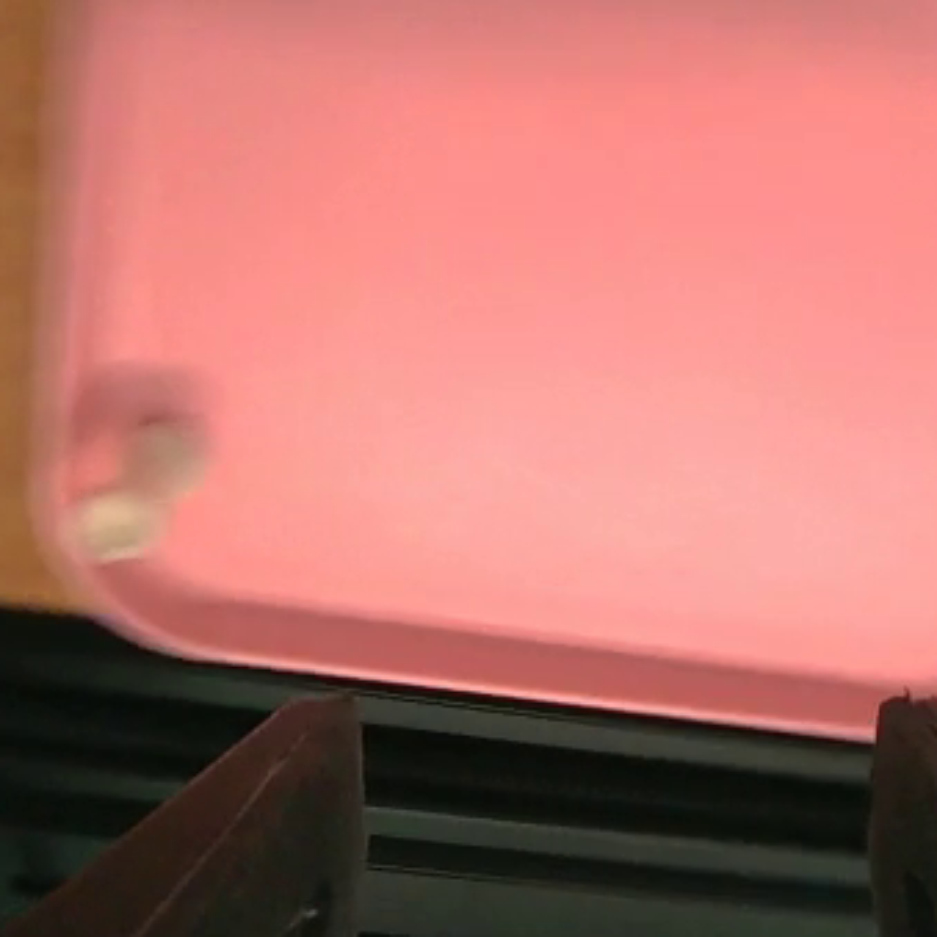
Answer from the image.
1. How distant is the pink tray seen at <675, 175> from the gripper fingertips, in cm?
about 13.1 cm
